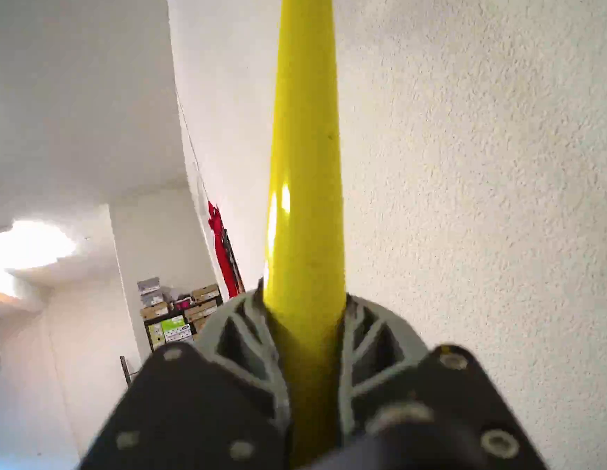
> Looking at this photo, what's the depth of point (31, 379) in m? No need to be exact.
4.73
> Between point (398, 85) and point (60, 182), which is further from where the shot was taken?
point (60, 182)
> Under 0.08m from the camera, point (590, 384)? Return a boolean.
false
> the depth at point (457, 196) in m? No need to be exact.
0.27
